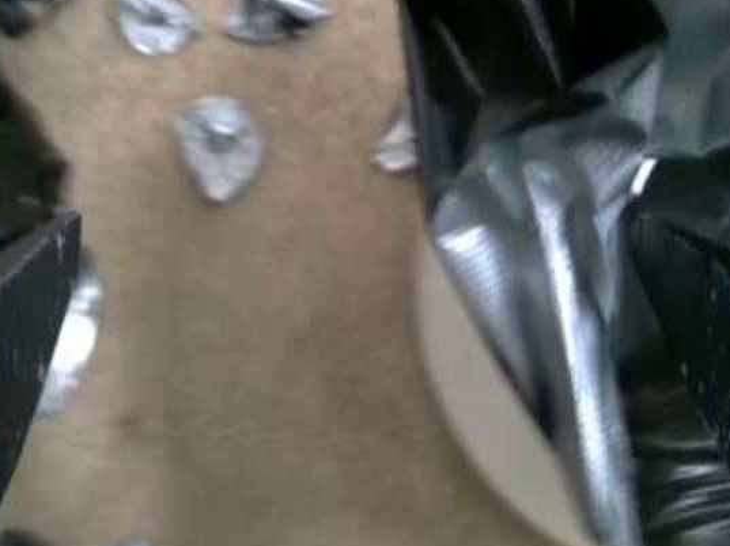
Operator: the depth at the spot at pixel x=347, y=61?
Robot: approx. 45.3 cm
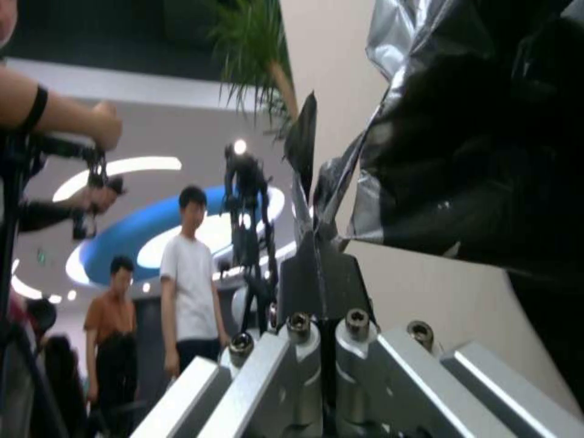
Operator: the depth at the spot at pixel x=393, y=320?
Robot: approx. 43.3 cm
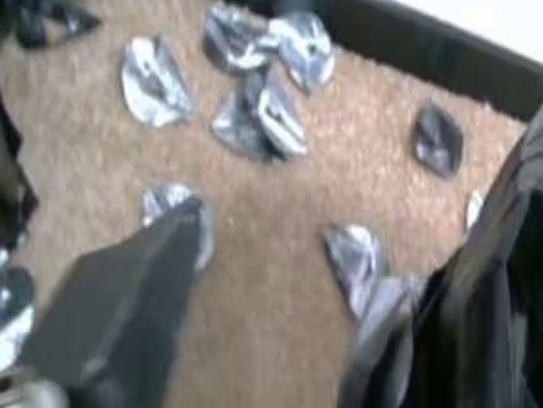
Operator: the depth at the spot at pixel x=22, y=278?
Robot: approx. 40.7 cm
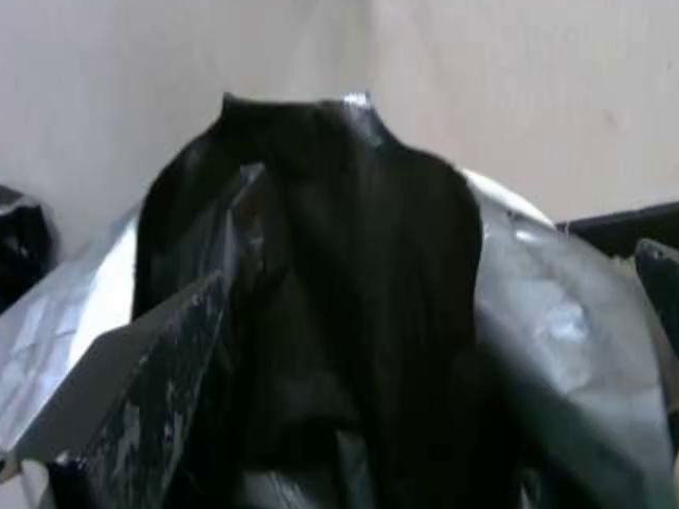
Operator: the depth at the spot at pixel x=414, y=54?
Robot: approx. 53.6 cm
